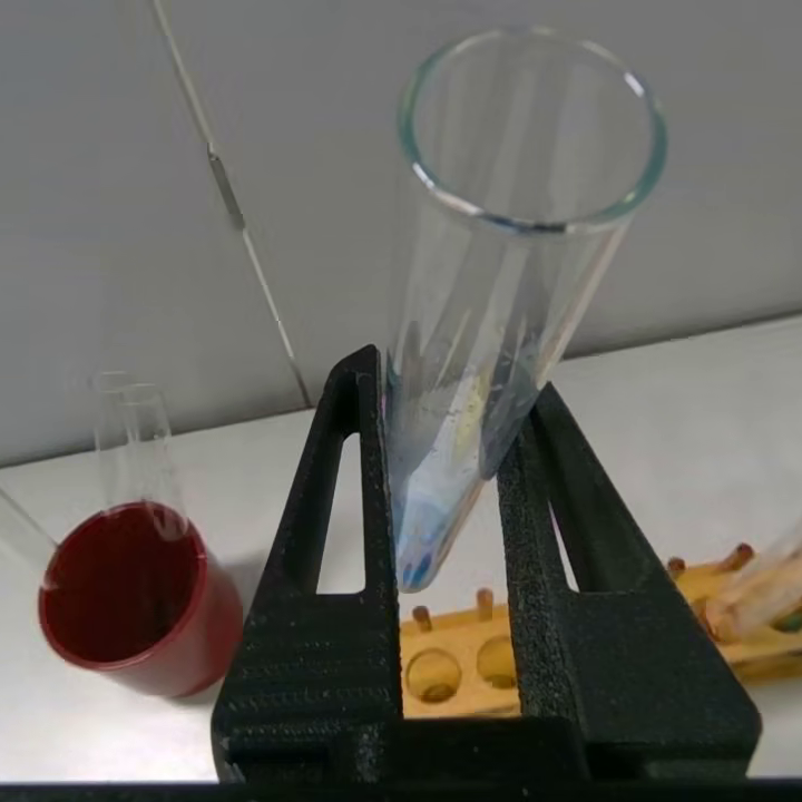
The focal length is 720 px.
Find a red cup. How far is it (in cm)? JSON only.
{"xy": [140, 608], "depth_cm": 39.9}
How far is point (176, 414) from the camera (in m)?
0.492
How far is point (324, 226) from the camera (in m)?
0.377
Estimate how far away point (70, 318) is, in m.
0.400
